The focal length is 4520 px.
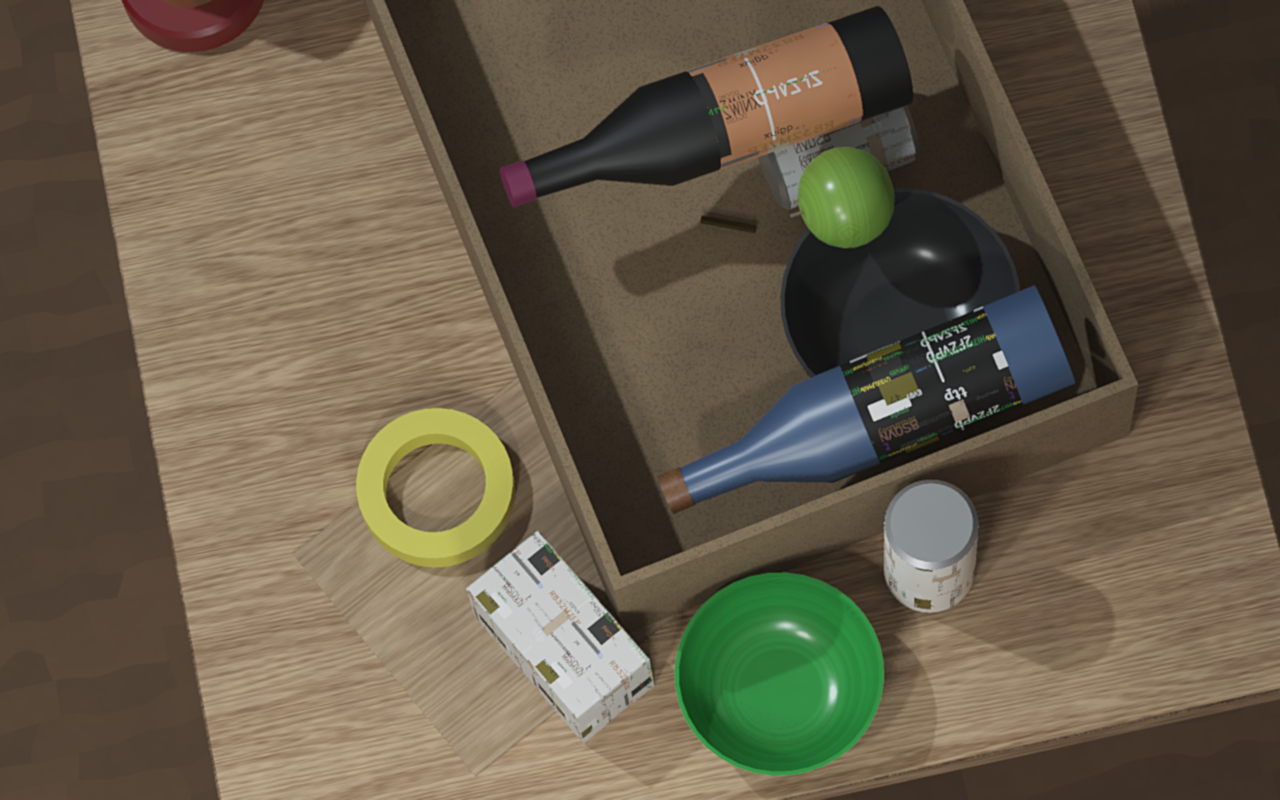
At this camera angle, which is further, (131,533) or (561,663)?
(131,533)

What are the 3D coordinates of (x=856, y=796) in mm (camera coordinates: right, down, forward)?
(198, 363, 4136)

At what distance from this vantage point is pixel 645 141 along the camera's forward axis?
3241 millimetres

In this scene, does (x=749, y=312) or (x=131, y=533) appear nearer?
(x=749, y=312)

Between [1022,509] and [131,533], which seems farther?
[131,533]

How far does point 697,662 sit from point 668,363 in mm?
236

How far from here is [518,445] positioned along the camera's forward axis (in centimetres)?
334.0

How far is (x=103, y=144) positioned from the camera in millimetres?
3433

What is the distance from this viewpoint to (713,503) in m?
3.31

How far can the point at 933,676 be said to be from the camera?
327.2 centimetres

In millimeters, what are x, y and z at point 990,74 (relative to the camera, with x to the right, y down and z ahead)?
(255, -237, 3284)

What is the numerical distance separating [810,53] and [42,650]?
127.1 cm

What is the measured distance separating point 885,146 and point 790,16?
16.0 cm

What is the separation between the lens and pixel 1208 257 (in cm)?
428.2

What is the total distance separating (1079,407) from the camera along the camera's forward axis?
320.3 cm

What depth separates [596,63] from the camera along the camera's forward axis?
3.43m

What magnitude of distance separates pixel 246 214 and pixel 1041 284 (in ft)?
1.97
